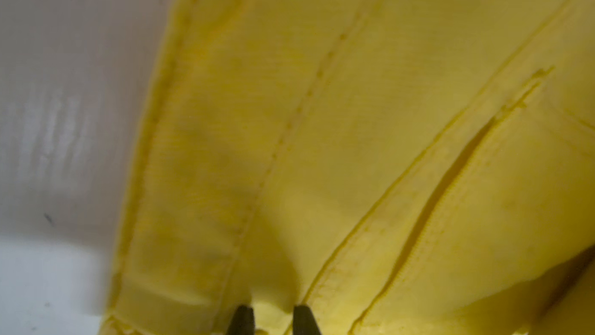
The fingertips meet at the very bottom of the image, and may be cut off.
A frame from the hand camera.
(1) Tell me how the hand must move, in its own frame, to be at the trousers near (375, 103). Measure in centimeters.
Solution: right: 3 cm / up: 6 cm / forward: 2 cm
